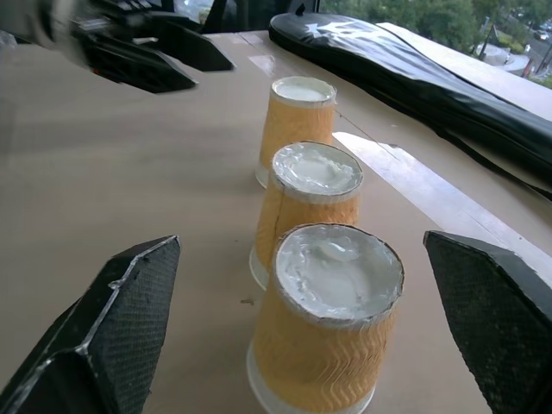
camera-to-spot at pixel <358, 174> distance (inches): 7.2
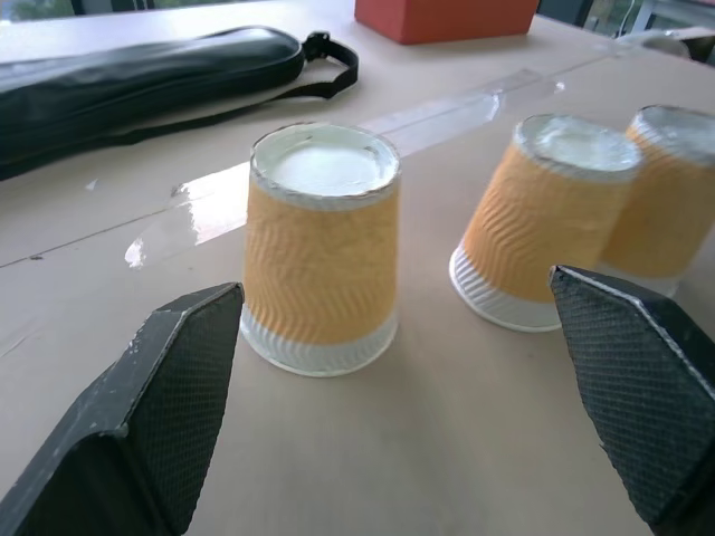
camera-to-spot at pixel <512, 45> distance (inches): 22.7
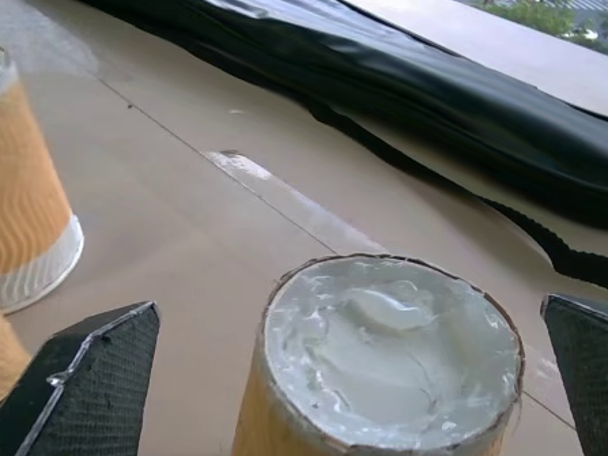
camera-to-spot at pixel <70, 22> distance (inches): 16.5
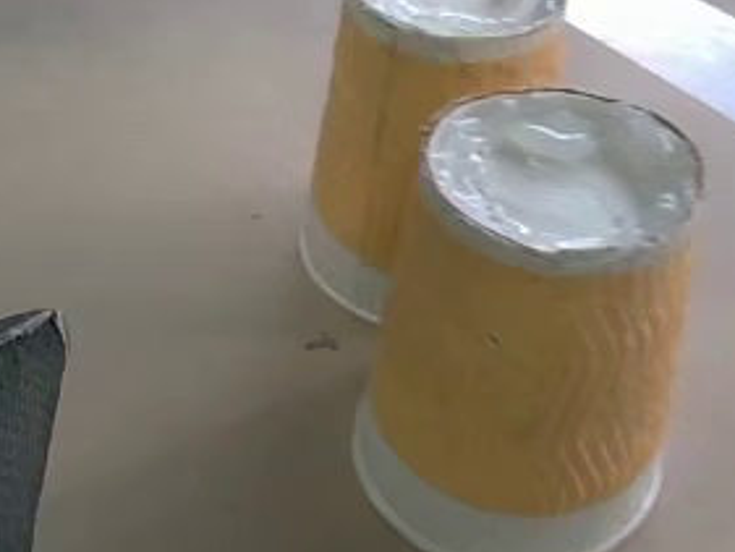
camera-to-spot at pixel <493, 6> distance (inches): 9.3
